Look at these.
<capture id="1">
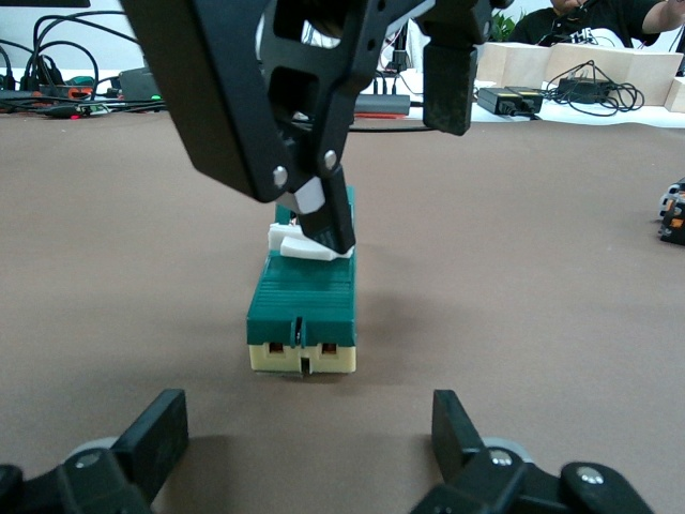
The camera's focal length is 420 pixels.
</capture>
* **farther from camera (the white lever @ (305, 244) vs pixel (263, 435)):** the white lever @ (305, 244)
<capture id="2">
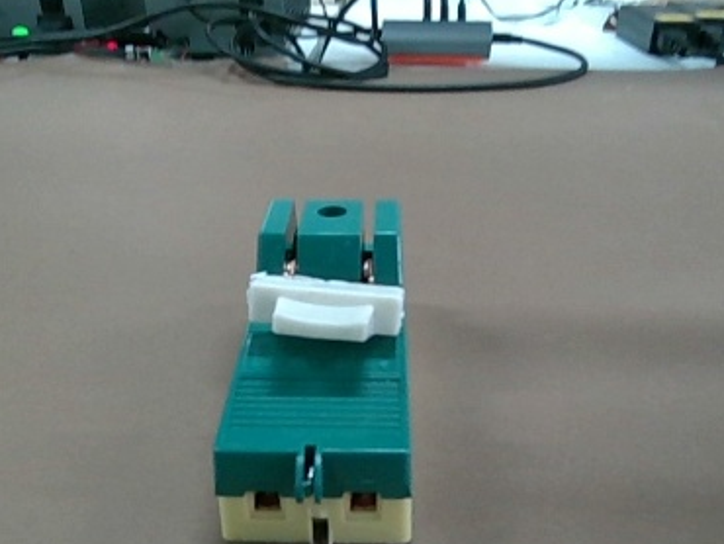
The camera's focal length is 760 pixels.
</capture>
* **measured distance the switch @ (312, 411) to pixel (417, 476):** 4.1 cm
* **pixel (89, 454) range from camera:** 20.1 cm
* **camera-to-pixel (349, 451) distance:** 15.8 cm
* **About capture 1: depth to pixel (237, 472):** 13.6 cm
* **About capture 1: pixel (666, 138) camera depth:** 53.7 cm
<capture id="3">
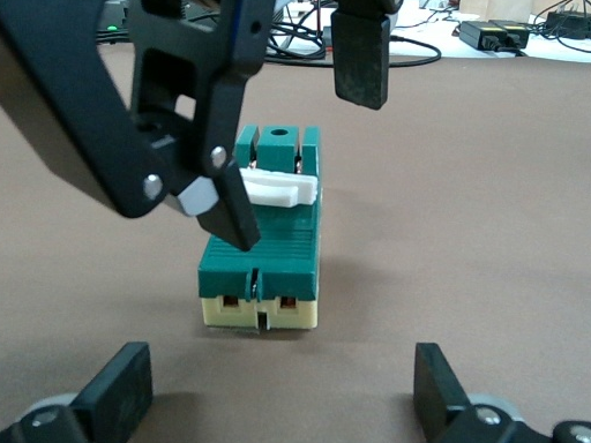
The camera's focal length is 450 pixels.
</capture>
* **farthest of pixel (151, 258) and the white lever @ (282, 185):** pixel (151, 258)
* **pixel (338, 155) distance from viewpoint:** 31.8 cm
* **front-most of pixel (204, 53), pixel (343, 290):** pixel (204, 53)
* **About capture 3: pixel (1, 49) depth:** 7.2 cm
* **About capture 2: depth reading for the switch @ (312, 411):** 16.9 cm
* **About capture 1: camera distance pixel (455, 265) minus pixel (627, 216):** -6.6 cm
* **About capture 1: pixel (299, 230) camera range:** 18.6 cm
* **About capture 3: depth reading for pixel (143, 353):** 14.7 cm
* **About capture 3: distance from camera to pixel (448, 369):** 13.0 cm
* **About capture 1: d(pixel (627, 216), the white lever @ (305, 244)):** 27.5 cm
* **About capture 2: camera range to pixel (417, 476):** 19.2 cm
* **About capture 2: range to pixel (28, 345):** 25.3 cm
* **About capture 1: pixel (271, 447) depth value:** 14.4 cm
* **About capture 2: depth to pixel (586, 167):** 41.3 cm
